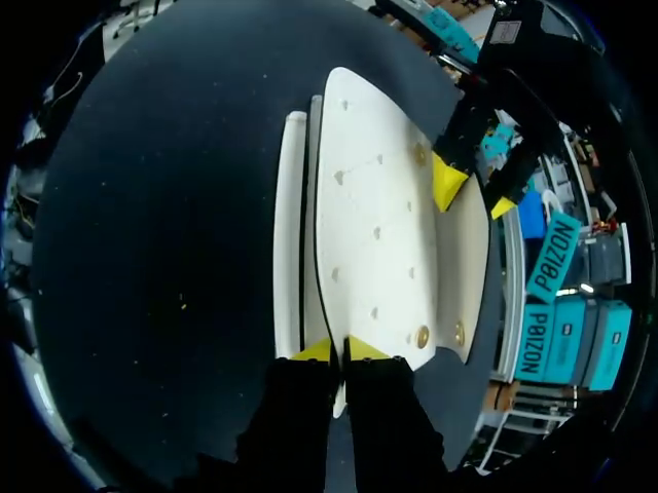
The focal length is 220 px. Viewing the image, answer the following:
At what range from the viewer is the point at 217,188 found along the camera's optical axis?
11.5cm

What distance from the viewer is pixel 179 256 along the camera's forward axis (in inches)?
3.95

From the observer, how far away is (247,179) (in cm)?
12.6

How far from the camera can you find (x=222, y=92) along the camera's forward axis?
0.114 m

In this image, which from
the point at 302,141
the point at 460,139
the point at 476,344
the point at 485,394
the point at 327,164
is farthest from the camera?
the point at 485,394

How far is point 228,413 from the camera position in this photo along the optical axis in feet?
0.334

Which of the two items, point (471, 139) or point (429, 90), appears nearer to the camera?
point (471, 139)

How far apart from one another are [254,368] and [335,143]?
0.141 meters

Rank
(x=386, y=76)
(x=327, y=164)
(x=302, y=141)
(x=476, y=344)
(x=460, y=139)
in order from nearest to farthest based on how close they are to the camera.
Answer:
(x=327, y=164) → (x=460, y=139) → (x=302, y=141) → (x=386, y=76) → (x=476, y=344)

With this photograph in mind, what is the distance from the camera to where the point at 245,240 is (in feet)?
0.406

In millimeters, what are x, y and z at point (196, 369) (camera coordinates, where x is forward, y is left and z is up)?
(97, 86, -68)

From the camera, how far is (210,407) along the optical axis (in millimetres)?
96

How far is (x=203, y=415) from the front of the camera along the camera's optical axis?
0.301ft

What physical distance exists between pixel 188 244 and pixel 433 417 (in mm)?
342

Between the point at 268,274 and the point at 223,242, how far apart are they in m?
0.034

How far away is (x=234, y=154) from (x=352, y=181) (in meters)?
0.082

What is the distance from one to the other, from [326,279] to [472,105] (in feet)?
0.481

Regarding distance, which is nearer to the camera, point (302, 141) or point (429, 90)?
point (302, 141)

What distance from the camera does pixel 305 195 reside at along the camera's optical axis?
0.480 ft

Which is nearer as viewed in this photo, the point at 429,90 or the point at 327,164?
the point at 327,164

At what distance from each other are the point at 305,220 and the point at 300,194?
0.066 ft

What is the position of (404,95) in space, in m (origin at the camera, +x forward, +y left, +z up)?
(0.245, -0.094, 0.235)

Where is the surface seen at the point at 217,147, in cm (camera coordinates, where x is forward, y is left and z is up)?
(11.5, 8.1, 7.2)
